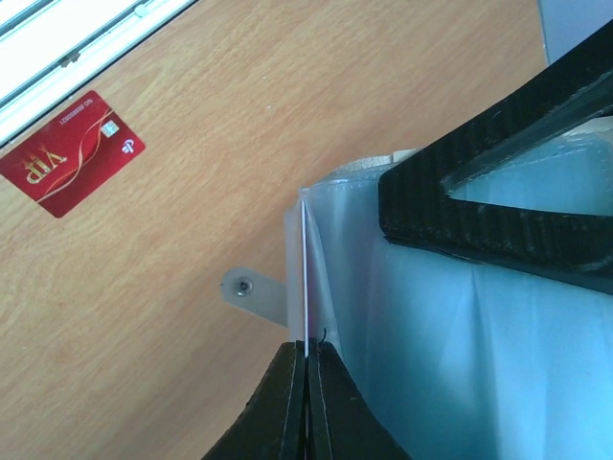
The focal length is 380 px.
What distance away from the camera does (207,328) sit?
0.374 m

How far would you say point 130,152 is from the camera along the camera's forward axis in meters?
0.291

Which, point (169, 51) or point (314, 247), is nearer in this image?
point (314, 247)

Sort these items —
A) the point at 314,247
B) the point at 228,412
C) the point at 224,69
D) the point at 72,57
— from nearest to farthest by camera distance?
the point at 314,247
the point at 72,57
the point at 224,69
the point at 228,412

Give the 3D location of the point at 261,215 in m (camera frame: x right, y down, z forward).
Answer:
(-0.040, -0.012, 0.364)

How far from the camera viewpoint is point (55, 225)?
281 millimetres

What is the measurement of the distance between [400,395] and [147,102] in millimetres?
280

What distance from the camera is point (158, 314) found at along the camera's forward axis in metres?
0.344

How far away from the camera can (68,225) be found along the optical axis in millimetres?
285

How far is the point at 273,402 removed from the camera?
0.207ft

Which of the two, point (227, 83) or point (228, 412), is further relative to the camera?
point (228, 412)

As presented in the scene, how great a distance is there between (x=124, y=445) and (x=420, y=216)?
1.360 ft

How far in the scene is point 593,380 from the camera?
63mm

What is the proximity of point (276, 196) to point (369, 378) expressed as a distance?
0.288 m

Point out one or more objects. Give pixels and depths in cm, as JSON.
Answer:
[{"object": "thin pale card", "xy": [305, 267], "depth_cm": 10.2}]

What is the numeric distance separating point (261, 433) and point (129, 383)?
0.355 meters

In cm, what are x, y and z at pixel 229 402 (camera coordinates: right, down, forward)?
(-8.3, 19.6, 41.8)

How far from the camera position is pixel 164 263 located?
0.332 metres
